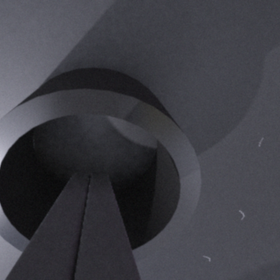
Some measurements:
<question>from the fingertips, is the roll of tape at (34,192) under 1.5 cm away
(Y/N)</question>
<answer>N</answer>
